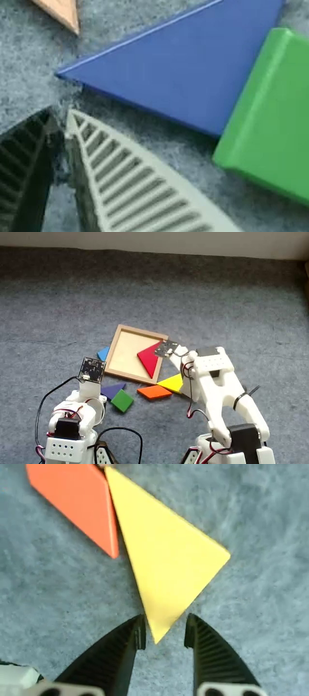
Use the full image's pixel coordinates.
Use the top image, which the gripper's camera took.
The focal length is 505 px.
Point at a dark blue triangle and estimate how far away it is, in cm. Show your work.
Location: (193, 56)
Edge pixels: (173, 17), (223, 127)
Size in pixels = √((223 - 173)² + (127 - 17)²) = 121 px
True size ≈ 3.0 cm
Distance from the camera = focal length · true size / size in pixels = 505 · 3.0 / 121 = 12.5 cm
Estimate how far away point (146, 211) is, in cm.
9.1
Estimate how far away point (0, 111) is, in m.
0.139
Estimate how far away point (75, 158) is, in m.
0.115
